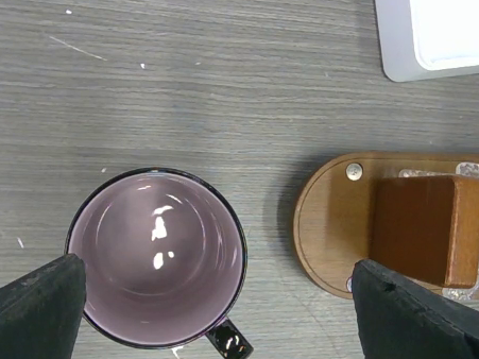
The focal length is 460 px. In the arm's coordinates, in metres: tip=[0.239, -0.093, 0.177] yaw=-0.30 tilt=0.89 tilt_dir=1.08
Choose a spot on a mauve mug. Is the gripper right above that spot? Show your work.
Mauve mug: pixel (157, 243)
Where the gripper would land: (170, 240)
Error right in the image ≈ -0.008 m
Error up in the image ≈ -0.002 m
Image right, in the arm's axes = (cos(yaw), sin(yaw)) = (cos(-0.30), sin(-0.30)) = (0.955, -0.296)
Image up, in the arm's axes = (-sin(yaw), cos(yaw)) = (0.296, 0.955)
Move = error right × image right + error up × image up = -0.008 × (0.955, -0.296) + (-0.002) × (0.296, 0.955) = (-0.008, 0.000) m
Goal = tip + move = (0.239, -0.093) + (-0.008, 0.000) = (0.231, -0.093) m
Distance to move = √((-0.008)² + 0.000²) = 0.008 m
Lined up (within 0.02 m)? 0.008 < 0.02, so yes
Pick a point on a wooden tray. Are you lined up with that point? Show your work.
Wooden tray: pixel (332, 209)
Where the gripper would land: (170, 240)
Error right in the image ≈ 0.107 m
Error up in the image ≈ 0.019 m
Image right, in the arm's axes = (cos(yaw), sin(yaw)) = (cos(-0.30), sin(-0.30)) = (0.955, -0.296)
Image up, in the arm's axes = (-sin(yaw), cos(yaw)) = (0.296, 0.955)
Move = error right × image right + error up × image up = 0.107 × (0.955, -0.296) + 0.019 × (0.296, 0.955) = (0.108, -0.014) m
Goal = tip + move = (0.239, -0.093) + (0.108, -0.014) = (0.347, -0.107) m
Distance to move = √(0.108² + (-0.014)²) = 0.109 m
Lined up (within 0.02 m)? 0.109 ≥ 0.02, so no
